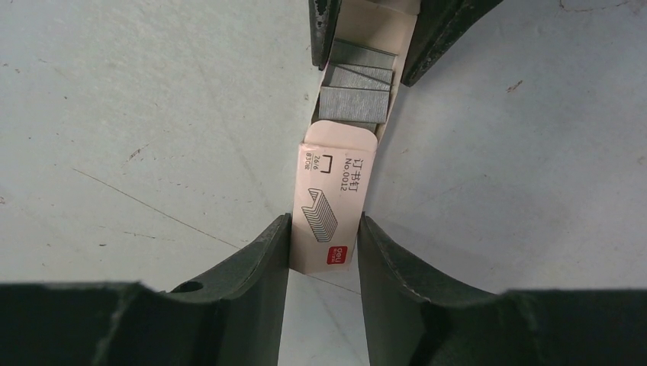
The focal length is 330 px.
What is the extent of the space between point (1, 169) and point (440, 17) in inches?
7.08

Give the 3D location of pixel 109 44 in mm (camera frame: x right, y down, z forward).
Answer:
(-83, -53, 125)

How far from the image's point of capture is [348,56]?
0.414 ft

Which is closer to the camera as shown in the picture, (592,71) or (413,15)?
(413,15)

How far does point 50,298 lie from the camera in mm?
32

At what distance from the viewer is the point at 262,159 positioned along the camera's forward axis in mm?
143

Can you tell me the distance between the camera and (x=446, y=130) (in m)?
0.144

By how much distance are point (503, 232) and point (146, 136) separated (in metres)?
0.171

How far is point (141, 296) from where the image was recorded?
34 millimetres

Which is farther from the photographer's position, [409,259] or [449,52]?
[449,52]

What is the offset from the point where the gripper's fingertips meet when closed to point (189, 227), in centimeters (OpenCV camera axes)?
(-6.1, 0.4, 0.1)

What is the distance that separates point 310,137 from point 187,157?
0.056 meters

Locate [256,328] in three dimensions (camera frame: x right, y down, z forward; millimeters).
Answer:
(-15, 32, 73)

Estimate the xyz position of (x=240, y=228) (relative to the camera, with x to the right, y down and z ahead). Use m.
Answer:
(-0.040, 0.021, 0.152)

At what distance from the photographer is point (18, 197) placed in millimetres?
141

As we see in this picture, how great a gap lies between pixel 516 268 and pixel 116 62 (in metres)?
0.207

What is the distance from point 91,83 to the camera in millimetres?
129

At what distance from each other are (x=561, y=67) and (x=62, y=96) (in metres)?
0.206

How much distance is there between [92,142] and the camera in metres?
0.136

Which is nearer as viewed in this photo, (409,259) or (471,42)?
(409,259)

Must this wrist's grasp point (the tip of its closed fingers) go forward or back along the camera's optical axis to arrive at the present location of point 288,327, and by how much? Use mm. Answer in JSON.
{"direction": "forward", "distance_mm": 23}

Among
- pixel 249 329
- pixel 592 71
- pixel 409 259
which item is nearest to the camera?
pixel 249 329

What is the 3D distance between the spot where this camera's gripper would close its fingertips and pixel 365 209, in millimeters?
21

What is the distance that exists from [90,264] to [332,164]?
125mm

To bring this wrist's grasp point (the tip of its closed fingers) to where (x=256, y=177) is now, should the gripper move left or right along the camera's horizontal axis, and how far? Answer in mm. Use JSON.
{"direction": "left", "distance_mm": 29}

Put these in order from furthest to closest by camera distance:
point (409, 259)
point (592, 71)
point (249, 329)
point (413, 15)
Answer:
point (592, 71) > point (413, 15) > point (409, 259) > point (249, 329)

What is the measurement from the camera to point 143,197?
0.475ft
